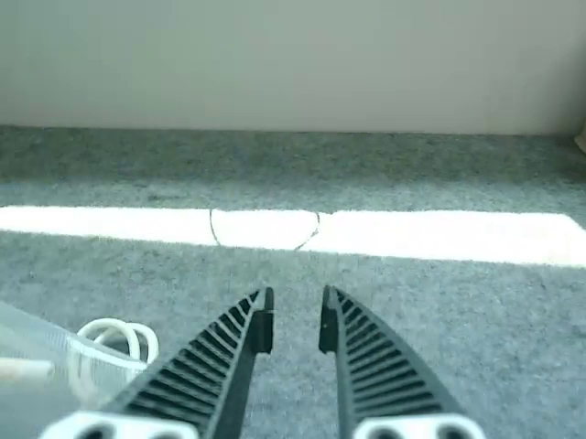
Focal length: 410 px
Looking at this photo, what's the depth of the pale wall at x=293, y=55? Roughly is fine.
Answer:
I'd say 43 cm.
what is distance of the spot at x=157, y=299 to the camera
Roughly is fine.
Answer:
Close to 29 cm.
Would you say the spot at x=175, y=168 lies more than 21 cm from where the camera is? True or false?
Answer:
true
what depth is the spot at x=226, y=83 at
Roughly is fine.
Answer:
It's 45 cm away.
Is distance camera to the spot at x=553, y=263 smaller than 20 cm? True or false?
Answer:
false
